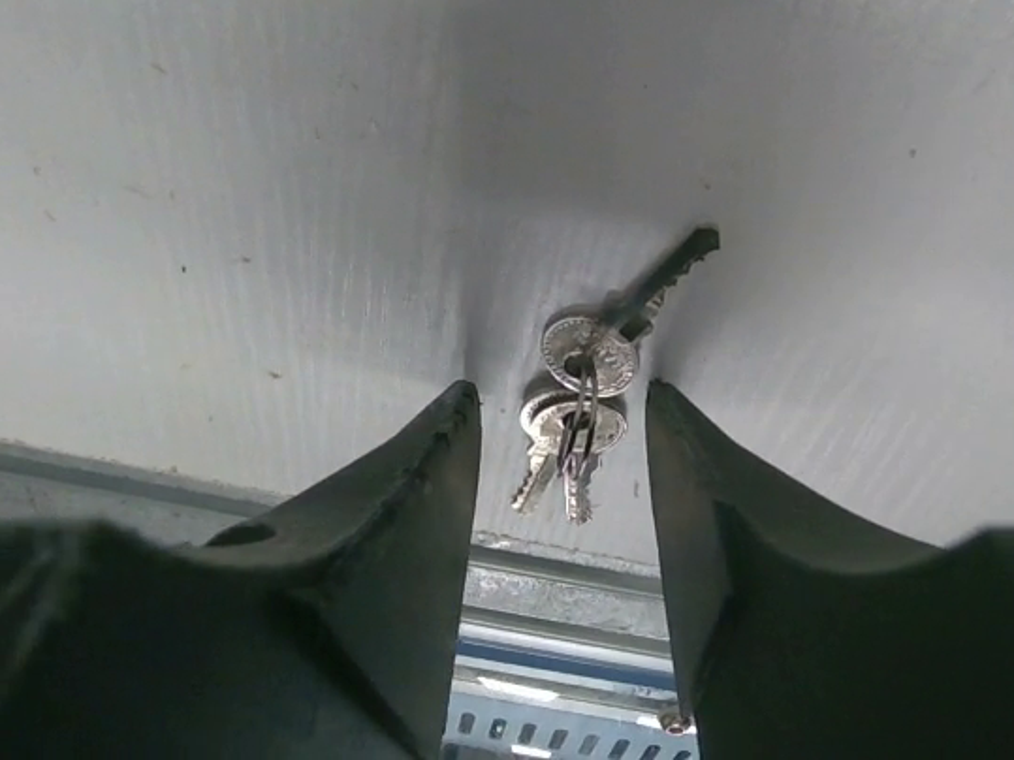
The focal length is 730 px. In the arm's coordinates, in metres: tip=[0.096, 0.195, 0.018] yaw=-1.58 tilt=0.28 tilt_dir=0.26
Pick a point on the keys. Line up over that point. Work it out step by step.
Keys: pixel (584, 364)
Going straight down, the gripper lands at: (564, 392)
Error right in the picture: about 0.004 m
Error up in the picture: about 0.009 m
Picture right, in the arm's axes = (cos(yaw), sin(yaw)) = (cos(-1.58), sin(-1.58)) = (-0.009, -1.000)
Picture up, in the arm's axes = (-sin(yaw), cos(yaw)) = (1.000, -0.009)
Move = error right * picture right + error up * picture up = 0.004 * (-0.009, -1.000) + 0.009 * (1.000, -0.009) = (0.009, -0.004) m
New position = tip + move = (0.096, 0.195) + (0.009, -0.004) = (0.105, 0.191) m
Length of the move = sqrt(0.009^2 + (-0.004)^2) = 0.010 m
Already lined up (within 0.02 m)? 0.010 < 0.02, so yes
